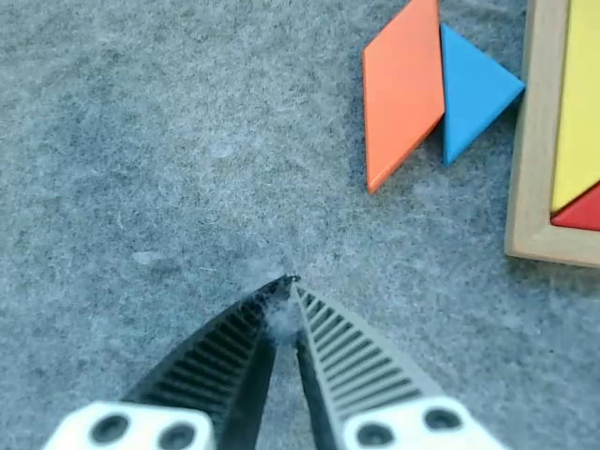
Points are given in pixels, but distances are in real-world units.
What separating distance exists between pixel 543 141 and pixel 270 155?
86 millimetres

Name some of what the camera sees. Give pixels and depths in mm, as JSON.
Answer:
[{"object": "orange parallelogram", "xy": [403, 89], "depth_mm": 136}, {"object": "blue triangle", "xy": [473, 89], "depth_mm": 132}]

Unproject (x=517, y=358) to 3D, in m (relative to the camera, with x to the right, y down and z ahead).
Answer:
(0.064, 0.040, 0.126)

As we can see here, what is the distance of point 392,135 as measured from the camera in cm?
13.3

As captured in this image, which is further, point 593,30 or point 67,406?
point 67,406

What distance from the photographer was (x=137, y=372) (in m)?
0.145

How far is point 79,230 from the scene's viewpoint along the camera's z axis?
157 mm

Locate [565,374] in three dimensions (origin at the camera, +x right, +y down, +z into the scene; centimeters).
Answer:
(7.7, 4.4, 12.4)

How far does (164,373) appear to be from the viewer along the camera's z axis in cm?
9.0

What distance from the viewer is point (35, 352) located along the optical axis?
0.152 metres

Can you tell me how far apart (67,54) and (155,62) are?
1.55 inches

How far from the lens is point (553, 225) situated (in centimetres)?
12.3

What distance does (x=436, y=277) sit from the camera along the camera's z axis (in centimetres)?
13.4

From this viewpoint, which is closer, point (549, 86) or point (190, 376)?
point (190, 376)

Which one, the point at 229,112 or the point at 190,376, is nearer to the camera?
the point at 190,376

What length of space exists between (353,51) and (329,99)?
20 mm

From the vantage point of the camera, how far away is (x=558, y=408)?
0.402ft

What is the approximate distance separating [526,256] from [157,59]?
5.79 inches
